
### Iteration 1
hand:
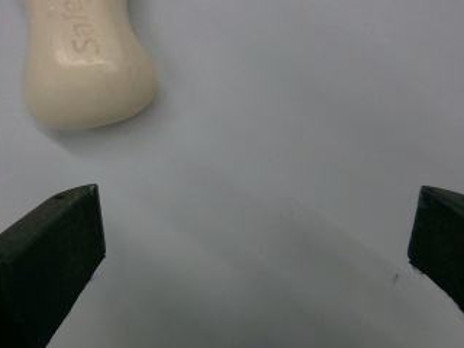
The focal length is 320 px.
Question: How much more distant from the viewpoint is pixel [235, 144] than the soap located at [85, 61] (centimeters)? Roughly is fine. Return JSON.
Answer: {"result_cm": 3}

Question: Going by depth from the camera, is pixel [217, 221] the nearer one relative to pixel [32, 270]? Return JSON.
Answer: {"result": false}

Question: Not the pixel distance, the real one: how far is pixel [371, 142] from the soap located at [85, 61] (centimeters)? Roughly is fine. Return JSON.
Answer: {"result_cm": 13}

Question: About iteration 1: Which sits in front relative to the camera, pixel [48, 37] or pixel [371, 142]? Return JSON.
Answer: {"result": "pixel [48, 37]"}


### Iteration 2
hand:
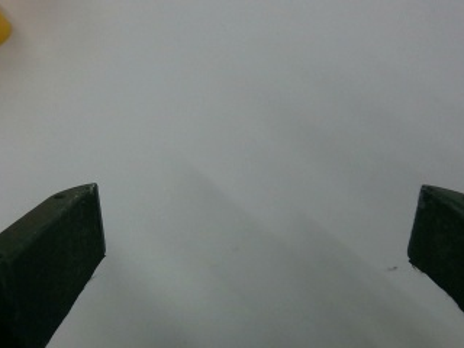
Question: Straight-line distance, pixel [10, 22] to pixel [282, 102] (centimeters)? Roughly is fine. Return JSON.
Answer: {"result_cm": 17}

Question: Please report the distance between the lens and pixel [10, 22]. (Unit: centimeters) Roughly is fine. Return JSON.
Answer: {"result_cm": 18}

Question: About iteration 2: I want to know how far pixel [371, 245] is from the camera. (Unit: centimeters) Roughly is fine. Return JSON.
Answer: {"result_cm": 14}

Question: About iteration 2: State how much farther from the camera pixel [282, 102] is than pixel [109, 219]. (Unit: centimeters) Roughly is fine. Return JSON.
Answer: {"result_cm": 3}

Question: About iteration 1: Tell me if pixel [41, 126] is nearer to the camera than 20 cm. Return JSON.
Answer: {"result": true}

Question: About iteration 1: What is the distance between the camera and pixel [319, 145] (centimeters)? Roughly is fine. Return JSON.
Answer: {"result_cm": 15}

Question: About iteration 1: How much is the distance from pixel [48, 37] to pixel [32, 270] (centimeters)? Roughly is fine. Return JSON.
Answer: {"result_cm": 9}

